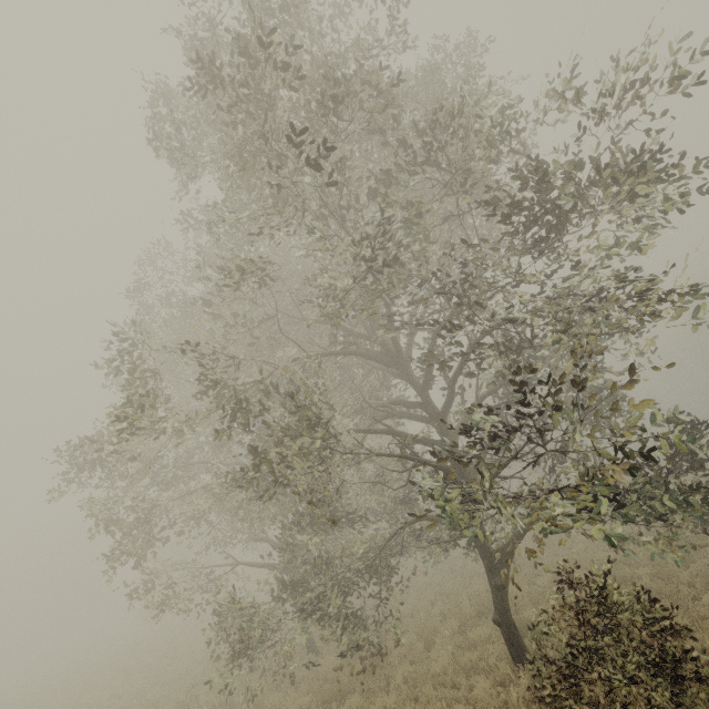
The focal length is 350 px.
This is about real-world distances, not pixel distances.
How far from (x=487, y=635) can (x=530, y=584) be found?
4202 millimetres

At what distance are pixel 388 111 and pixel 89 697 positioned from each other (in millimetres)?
29414

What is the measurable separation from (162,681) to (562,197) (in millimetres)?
23601

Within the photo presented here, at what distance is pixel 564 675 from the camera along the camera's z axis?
5.41 metres

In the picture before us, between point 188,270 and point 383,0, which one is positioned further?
point 188,270

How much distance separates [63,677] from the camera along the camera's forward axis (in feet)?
86.5

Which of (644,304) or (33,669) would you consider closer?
(644,304)

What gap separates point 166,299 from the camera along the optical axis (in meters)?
14.4

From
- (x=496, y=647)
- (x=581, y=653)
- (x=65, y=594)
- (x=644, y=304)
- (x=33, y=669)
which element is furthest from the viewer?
(x=65, y=594)

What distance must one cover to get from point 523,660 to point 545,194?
9.37 m

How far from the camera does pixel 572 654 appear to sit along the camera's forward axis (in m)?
5.43

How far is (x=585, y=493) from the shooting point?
4762mm

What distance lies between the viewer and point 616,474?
4344 mm

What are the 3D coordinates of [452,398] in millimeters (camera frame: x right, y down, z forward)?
(2638, 1177, 9539)

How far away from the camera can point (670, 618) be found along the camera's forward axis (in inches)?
215

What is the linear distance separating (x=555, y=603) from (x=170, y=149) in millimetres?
12045

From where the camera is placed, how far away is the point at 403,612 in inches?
586

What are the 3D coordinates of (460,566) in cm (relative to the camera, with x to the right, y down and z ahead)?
(530, 1063, 1777)

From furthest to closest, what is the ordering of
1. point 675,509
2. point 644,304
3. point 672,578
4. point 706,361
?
point 706,361 > point 672,578 > point 675,509 > point 644,304

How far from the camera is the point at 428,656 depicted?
10477mm

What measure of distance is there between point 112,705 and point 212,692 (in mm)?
6354

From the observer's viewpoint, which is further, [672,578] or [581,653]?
[672,578]
